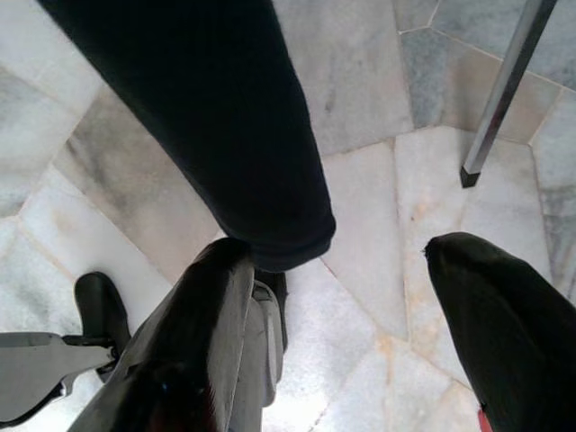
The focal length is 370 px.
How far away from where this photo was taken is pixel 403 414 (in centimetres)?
62.2

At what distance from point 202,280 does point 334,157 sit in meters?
0.569

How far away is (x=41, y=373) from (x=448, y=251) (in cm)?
49.0

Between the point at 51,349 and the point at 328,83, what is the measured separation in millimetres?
557

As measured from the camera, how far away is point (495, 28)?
0.623 meters

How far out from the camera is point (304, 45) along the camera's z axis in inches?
24.76

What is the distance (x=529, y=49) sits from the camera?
0.421m

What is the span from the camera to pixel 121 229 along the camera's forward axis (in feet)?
2.066

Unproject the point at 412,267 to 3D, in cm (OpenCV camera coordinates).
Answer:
(21.3, 10.3, 62.2)

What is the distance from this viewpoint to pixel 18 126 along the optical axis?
2.091ft

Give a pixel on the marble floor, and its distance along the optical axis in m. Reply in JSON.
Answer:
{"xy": [379, 180], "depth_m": 0.624}

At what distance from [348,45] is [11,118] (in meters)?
0.606

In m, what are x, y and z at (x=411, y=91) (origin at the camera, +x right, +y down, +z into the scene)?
(0.212, -0.200, 0.625)

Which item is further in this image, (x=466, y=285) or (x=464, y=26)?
(x=464, y=26)

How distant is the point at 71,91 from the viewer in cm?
63.4

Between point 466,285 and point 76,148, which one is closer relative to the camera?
point 466,285

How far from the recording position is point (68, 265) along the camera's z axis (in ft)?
2.073

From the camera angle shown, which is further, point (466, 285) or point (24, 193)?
point (24, 193)
